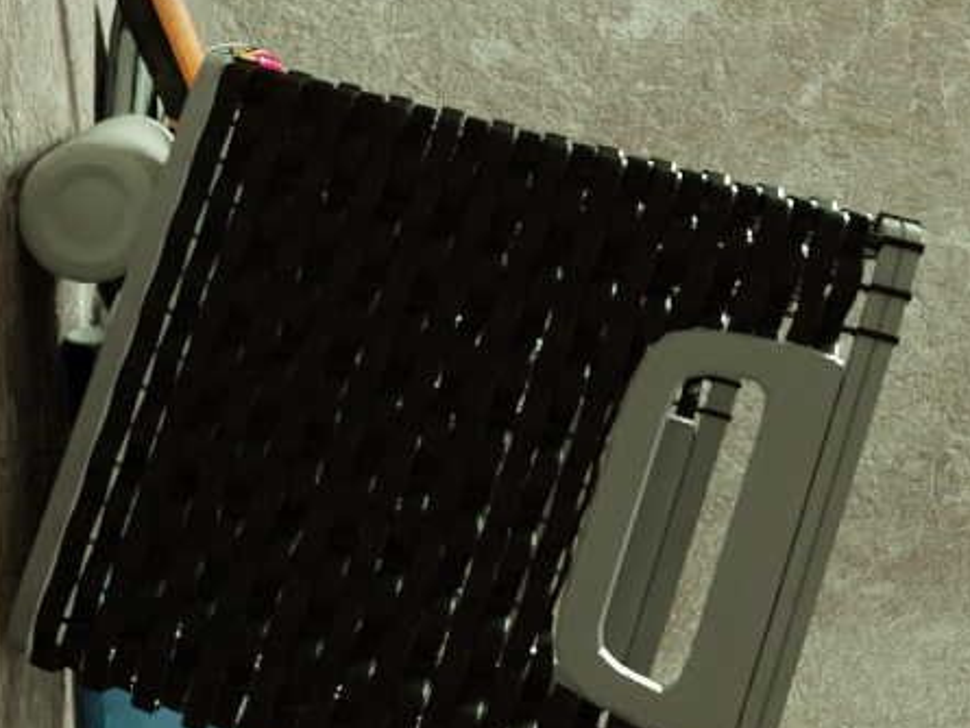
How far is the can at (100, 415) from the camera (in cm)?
88.4
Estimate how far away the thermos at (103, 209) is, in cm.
83.4
